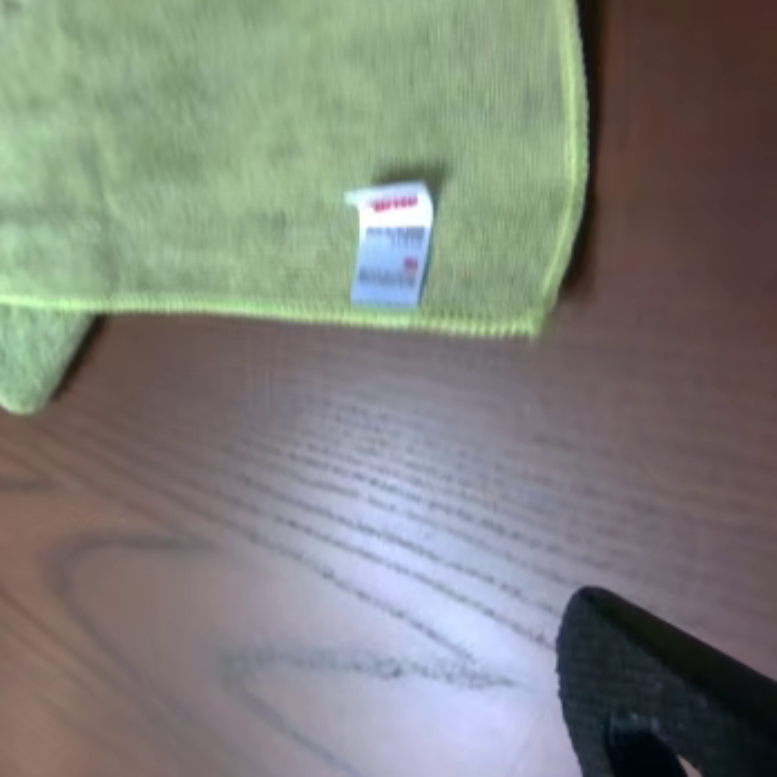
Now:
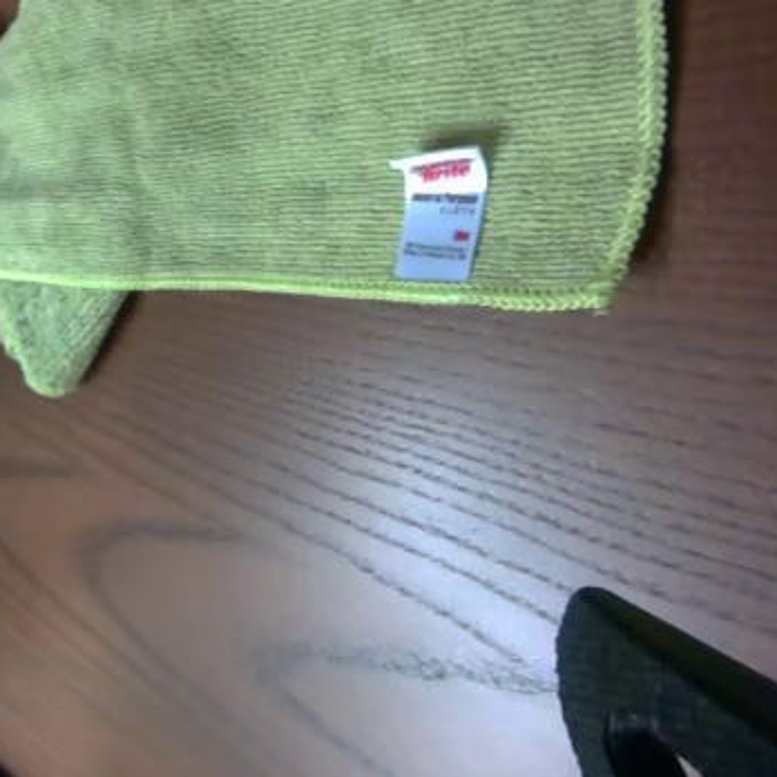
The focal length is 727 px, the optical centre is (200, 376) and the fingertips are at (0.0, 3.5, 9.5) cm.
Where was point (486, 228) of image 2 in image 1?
[433, 257]
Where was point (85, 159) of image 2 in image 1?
[55, 187]
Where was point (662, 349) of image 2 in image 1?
[590, 368]
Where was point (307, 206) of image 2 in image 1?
[267, 234]
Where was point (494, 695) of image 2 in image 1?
[446, 690]
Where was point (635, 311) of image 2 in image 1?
[566, 334]
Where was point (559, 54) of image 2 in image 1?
[495, 101]
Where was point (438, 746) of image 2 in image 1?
[395, 741]
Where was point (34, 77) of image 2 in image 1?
[4, 106]
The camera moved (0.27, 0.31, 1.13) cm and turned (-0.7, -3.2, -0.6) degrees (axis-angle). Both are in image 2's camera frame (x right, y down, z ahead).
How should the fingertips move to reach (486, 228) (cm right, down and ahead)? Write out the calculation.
Same point in image 1: (433, 257)
Lens distortion: small
With the camera's turn undone = (433, 257) rotated by (0.7, 3.2, 0.6) degrees = (481, 248)
Shift in y = 248 − 228 = 20 px
Pixels from centre = 248 − 376 = -128 px
Depth = (focal length × move down − pixels from centre × move ahead) / shift = (727 × 0.31 − (-128) × 1.13) / 20 = (225.37 − (-144.64)) / 20 = 370.01 / 20 = 18.5 cm
Right of the camera = (x − centre x) × depth / focal length = (486 − 200) × 18.5 / 727 = 7.3 cm
Down from the camera = (y − centre y) × depth / focal length = (228 − 376) × 18.5 / 727 = -3.8 cm
From the fingertips = (right, down, depth) − fingertips = (7.3, -3.8, 18.5) − (0.0, 3.5, 9.5) = (7.3, -7.3, 9.0) cm
Between the fingers? no
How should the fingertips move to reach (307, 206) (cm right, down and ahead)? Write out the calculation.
Same point in image 1: (267, 234)
Lens distortion: small
With the camera's turn undone = (267, 234) rotated by (0.7, 3.2, 0.6) degrees = (310, 225)
Shift in y = 225 − 206 = 19 px
Pixels from centre = 225 − 376 = -151 px
Depth = (focal length × move down − pixels from centre × move ahead) / shift = (727 × 0.31 − (-151) × 1.13) / 19 = (225.37 − (-170.63)) / 19 = 396 / 19 = 20.8 cm
Right of the camera = (x − centre x) × depth / focal length = (307 − 200) × 20.8 / 727 = 3.1 cm
Down from the camera = (y − centre y) × depth / focal length = (206 − 376) × 20.8 / 727 = -4.9 cm
From the fingertips = (right, down, depth) − fingertips = (3.1, -4.9, 20.8) − (0.0, 3.5, 9.5) = (3.1, -8.4, 11.3) cm
Between the fingers? no
